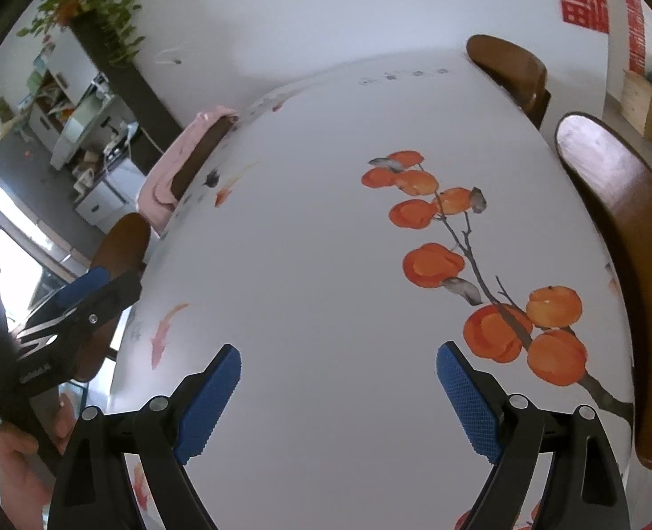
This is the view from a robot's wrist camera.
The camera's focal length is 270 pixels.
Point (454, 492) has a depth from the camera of 14.2 cm.
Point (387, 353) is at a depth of 23.3 cm.
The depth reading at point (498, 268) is 23.3 cm.
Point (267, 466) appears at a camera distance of 20.8 cm.
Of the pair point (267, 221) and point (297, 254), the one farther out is point (267, 221).
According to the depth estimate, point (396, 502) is 15.4 cm from the camera.
